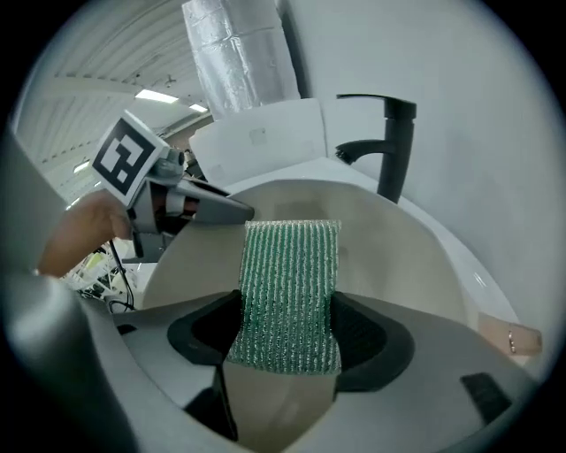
The camera is separated from the surface at (370,189) by 11 inches.
The surface at (383,167) and the surface at (326,239) sit about 6 inches from each other.
The depth of the green ribbed flat scrubber seen at (290,265) is 4 inches.
The direct distance between the surface at (324,155) and the green ribbed flat scrubber seen at (290,265) works out to 22 inches.
The range from the camera to the surface at (299,263) is 4 inches.
